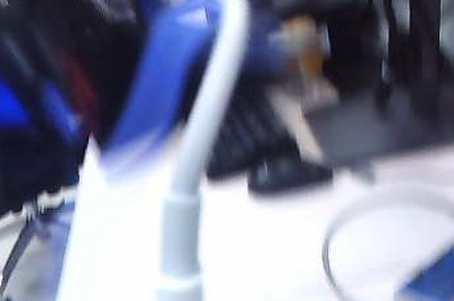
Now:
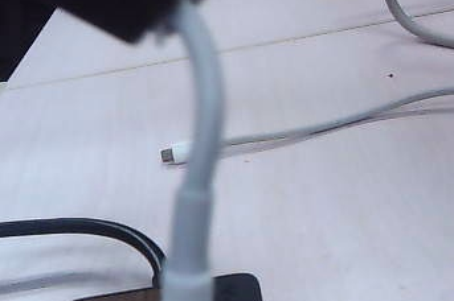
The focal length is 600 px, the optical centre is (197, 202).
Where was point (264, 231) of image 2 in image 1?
out of view
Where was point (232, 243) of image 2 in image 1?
out of view
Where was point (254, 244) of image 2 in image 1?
out of view
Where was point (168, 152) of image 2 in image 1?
out of view
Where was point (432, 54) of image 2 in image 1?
out of view
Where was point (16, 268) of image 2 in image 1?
out of view
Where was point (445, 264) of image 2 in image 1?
out of view
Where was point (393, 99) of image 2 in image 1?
out of view
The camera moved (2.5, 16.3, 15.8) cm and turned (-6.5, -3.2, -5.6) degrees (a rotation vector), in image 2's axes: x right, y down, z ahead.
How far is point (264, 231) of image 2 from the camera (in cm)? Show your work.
In image 1: out of view, so can't triangulate
Depth by eye ≈ 27.3 cm
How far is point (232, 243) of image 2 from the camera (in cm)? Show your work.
In image 1: out of view, so can't triangulate
Depth by eye ≈ 27.2 cm
